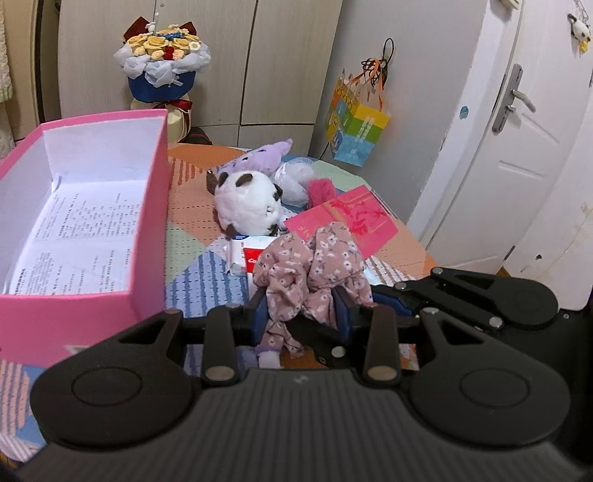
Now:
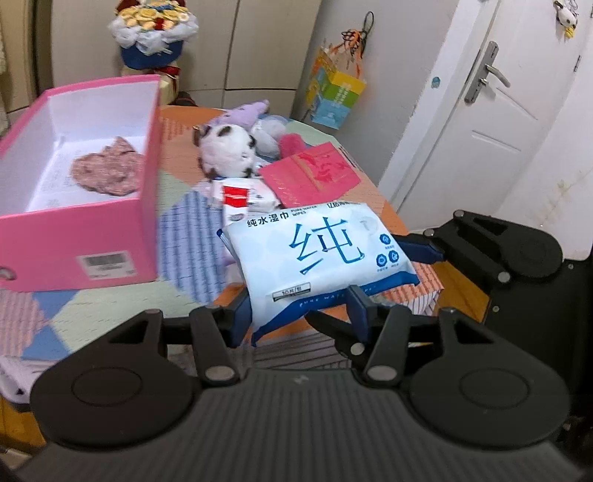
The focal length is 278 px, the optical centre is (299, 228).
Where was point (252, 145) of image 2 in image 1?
[278, 197]
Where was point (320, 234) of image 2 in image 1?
hidden
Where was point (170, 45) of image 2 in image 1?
[181, 76]
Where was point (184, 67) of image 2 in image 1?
[197, 100]
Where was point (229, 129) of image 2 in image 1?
[249, 177]
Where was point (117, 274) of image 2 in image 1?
hidden
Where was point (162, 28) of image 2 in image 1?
[172, 57]
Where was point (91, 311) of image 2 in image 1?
hidden
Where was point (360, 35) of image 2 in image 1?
[380, 64]
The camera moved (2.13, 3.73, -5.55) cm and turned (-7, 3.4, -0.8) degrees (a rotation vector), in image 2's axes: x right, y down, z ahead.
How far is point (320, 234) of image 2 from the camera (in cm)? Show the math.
Match in image 1: hidden, so can't triangulate
Depth by eye ≈ 17.1 cm
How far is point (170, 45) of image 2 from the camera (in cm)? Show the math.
Match in image 1: (181, 76)
Lens distortion: too large to triangulate
Depth by eye ≈ 59.5 cm
